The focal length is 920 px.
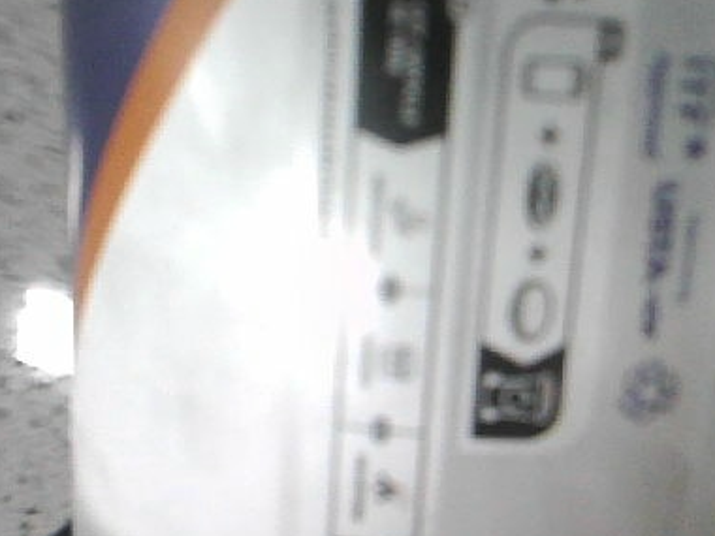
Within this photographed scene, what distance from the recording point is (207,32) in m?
0.062

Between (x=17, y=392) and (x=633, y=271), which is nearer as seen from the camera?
(x=633, y=271)

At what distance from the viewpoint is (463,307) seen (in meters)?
0.063

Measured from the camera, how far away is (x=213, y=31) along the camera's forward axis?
62 millimetres

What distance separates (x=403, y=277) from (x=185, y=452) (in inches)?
0.81

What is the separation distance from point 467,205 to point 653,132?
0.044 ft

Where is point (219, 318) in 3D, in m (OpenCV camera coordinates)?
(-0.010, 0.004, 0.065)

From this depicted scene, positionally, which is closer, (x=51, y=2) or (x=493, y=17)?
(x=493, y=17)

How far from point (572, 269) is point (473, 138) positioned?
1.1 cm

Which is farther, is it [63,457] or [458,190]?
[63,457]

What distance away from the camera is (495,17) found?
0.060 metres

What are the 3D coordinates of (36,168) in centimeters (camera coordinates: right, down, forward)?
(-5.7, -1.8, 16.9)

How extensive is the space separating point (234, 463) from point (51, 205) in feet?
0.378

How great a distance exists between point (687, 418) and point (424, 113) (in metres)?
0.028

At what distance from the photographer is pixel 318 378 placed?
0.064 m

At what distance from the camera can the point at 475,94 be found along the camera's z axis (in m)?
0.061

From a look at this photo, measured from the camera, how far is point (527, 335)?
6.3 cm

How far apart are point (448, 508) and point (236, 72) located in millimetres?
33

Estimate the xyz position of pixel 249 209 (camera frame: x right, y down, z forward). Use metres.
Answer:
(-0.007, -0.004, 0.063)

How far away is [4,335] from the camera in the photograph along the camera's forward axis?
0.567 ft

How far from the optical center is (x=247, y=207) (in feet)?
0.208
